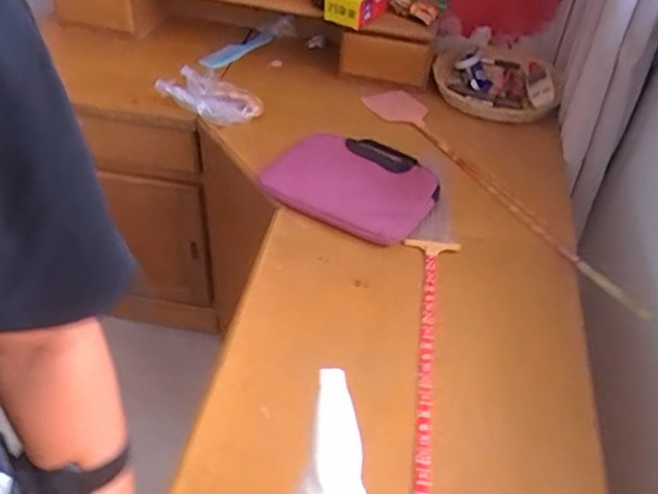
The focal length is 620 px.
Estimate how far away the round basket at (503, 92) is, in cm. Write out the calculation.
Edge pixels: (432, 70), (561, 94)
Physical span ≈ 29.4 cm
Apparent span = √((561 - 432)² + (94 - 70)²) = 131 px
Distance from the camera = focal length · physical span / apparent span = 620 · 29.4 / 131 = 139.1 cm
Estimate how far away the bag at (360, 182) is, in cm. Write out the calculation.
Edge pixels: (281, 154), (427, 215)
Physical span ≈ 27.5 cm
Apparent span = √((427 - 281)² + (215 - 154)²) = 158 px
Distance from the camera = focal length · physical span / apparent span = 620 · 27.5 / 158 = 107.9 cm
